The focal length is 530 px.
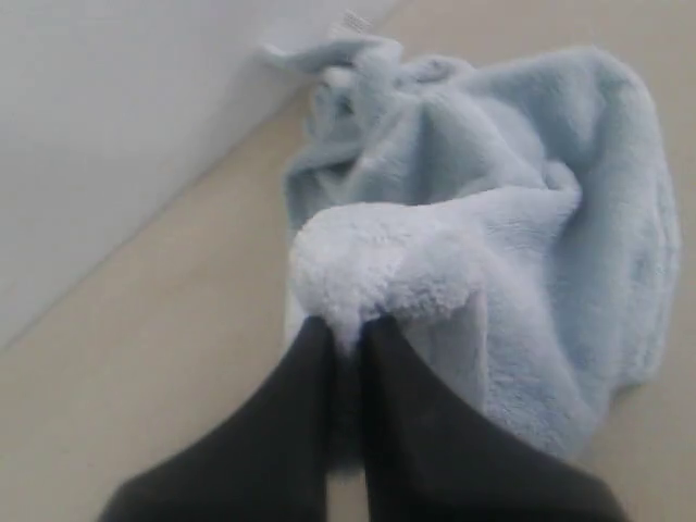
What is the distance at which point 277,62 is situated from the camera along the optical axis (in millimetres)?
466

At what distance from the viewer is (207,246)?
0.497m

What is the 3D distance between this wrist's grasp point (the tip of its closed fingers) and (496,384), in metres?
0.114

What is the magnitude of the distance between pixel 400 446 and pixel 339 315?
0.162 feet

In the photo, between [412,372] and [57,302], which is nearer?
[412,372]

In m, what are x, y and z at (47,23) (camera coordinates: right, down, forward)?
(-0.195, -0.140, 0.354)

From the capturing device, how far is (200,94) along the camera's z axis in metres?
0.453

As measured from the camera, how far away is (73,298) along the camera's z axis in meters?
0.558

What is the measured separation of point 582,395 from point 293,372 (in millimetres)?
165

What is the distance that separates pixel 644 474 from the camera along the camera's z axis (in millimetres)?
260

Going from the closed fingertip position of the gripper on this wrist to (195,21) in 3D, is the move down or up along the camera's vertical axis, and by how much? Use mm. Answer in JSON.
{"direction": "up", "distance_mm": 194}

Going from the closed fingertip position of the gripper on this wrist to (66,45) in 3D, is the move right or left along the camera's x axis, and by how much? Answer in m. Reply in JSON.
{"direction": "left", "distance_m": 0.193}

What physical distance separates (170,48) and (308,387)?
389 millimetres

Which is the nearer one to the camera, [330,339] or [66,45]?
[330,339]

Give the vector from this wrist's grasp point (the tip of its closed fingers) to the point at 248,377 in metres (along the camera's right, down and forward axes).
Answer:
(-0.077, 0.077, 0.294)

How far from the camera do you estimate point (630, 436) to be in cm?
27.0

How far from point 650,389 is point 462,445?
254mm

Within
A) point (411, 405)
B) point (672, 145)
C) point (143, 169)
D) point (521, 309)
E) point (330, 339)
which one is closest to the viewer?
point (411, 405)

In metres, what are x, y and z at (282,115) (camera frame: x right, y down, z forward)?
(-0.061, -0.117, 0.515)

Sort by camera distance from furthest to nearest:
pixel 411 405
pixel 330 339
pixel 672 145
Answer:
pixel 672 145 → pixel 330 339 → pixel 411 405

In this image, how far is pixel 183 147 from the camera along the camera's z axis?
0.483m

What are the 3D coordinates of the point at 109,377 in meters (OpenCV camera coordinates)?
(-0.214, 0.127, 0.488)

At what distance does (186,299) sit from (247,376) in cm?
10.8

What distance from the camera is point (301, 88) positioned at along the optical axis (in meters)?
0.506

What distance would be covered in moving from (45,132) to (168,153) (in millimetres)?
99

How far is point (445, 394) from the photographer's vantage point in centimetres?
8.3

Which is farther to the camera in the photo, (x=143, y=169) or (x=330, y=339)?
(x=143, y=169)
